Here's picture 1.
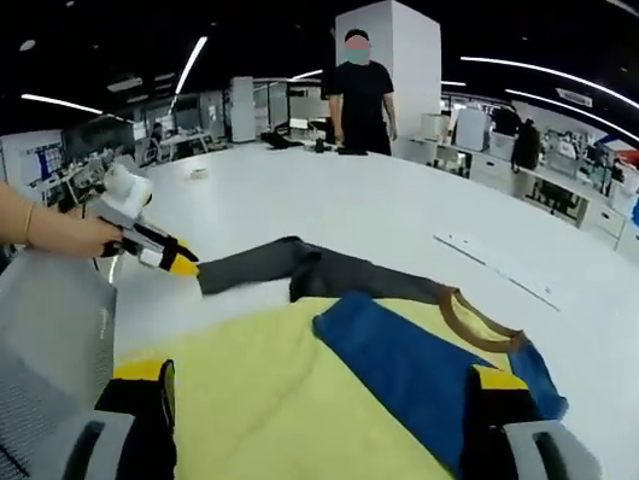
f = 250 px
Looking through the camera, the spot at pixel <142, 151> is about 4.718 metres away.
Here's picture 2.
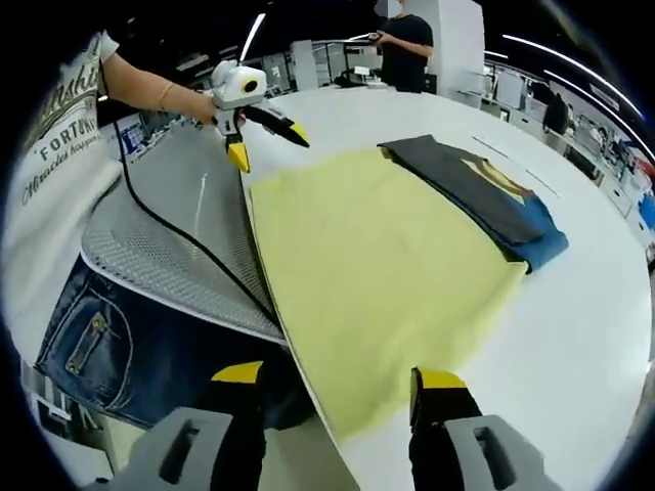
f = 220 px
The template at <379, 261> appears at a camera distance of 0.206 metres.
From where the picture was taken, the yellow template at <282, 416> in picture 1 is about 0.184 metres away.
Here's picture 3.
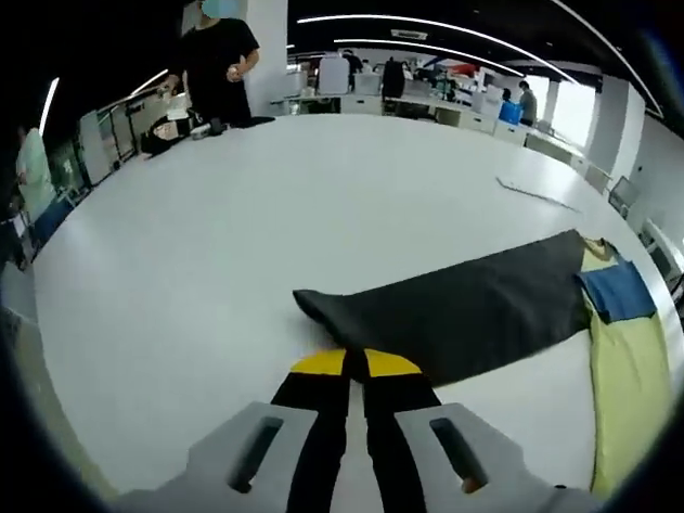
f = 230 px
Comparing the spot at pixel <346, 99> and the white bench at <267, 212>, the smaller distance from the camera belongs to the white bench at <267, 212>.
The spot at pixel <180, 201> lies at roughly 0.345 metres from the camera.
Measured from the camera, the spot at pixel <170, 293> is 0.196 metres away.
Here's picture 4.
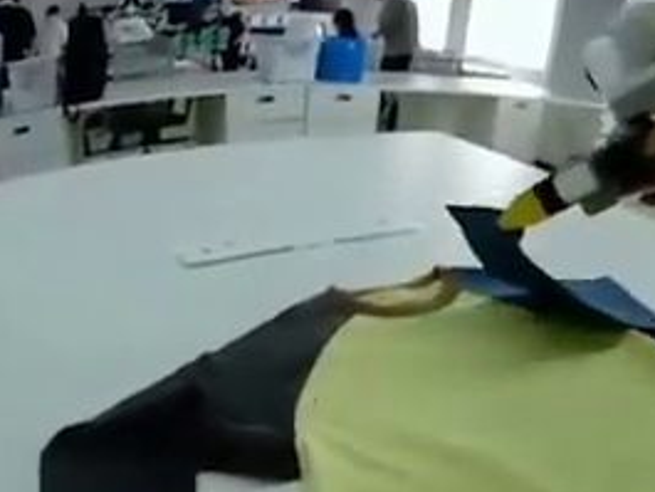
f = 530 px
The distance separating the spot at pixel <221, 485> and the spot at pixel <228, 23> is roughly 6.018 metres.
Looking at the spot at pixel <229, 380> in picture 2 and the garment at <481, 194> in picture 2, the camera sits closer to the spot at pixel <229, 380> in picture 2.
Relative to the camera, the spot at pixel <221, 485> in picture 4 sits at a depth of 0.282 metres.
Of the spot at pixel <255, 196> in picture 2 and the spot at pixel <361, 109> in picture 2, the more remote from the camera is the spot at pixel <361, 109> in picture 2.
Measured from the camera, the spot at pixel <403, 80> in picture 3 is 1.659 metres away.
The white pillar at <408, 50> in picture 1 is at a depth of 2.196 metres.
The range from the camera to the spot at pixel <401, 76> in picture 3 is 1.628 metres.
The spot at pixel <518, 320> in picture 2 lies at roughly 0.146 metres from the camera.
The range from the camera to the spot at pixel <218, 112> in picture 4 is 2.490 metres.
